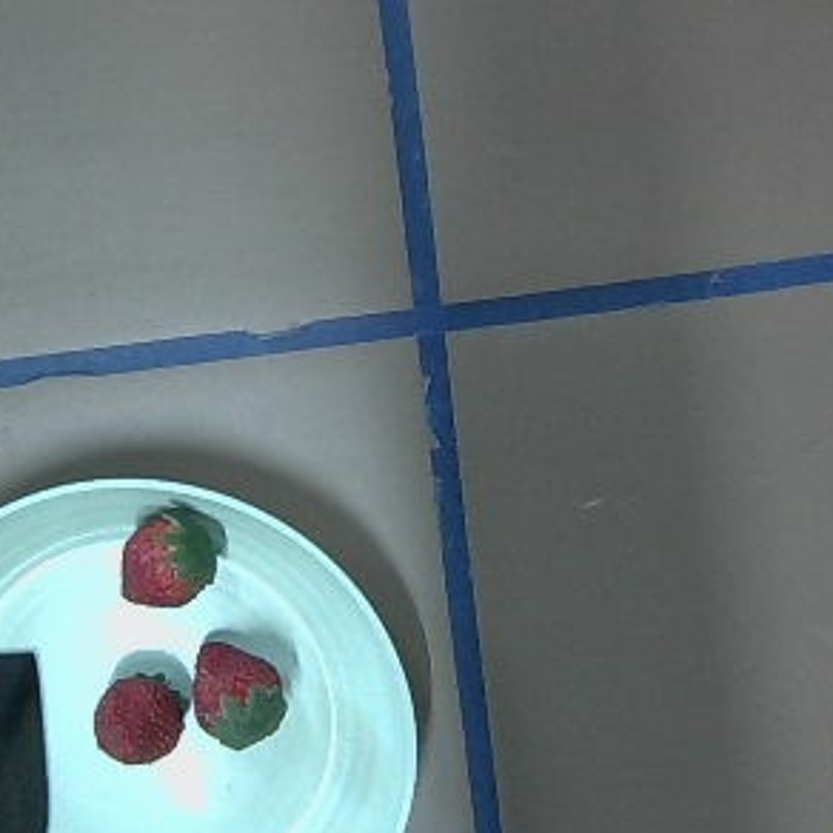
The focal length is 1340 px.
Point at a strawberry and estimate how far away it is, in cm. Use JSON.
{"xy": [238, 686], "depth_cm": 45.7}
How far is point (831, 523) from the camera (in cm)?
47.6
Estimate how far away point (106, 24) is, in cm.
44.9
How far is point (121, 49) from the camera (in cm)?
45.0
